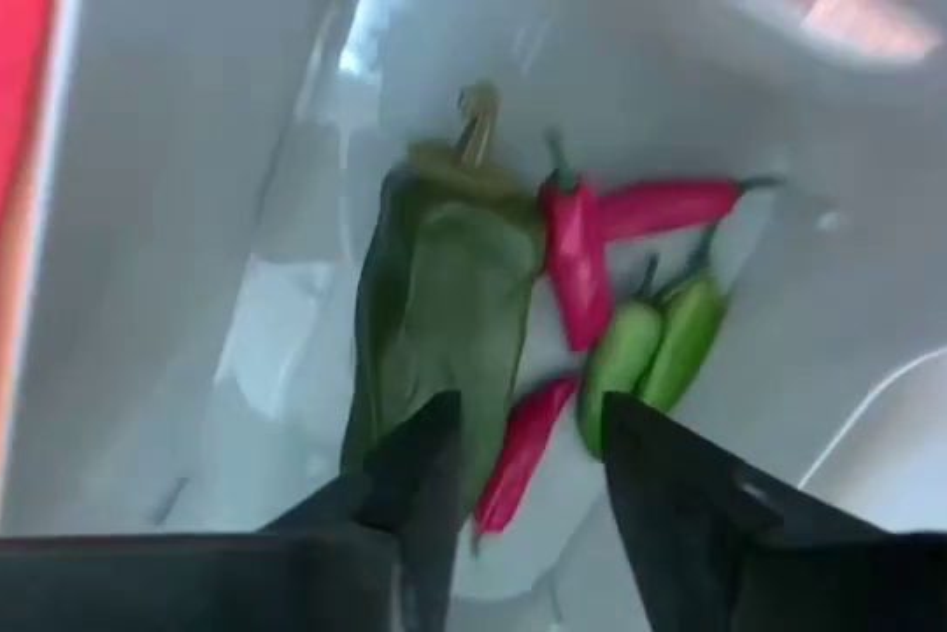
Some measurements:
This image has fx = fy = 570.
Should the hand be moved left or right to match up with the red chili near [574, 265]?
right

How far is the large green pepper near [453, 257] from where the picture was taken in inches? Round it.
5

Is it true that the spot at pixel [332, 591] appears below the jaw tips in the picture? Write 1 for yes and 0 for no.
1

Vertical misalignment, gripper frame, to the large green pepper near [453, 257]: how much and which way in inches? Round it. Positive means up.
1

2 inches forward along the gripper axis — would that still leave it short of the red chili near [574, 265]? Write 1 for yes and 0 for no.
0

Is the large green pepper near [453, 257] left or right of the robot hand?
left

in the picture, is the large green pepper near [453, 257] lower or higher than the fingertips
higher

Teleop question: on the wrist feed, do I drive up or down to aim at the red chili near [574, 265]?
up

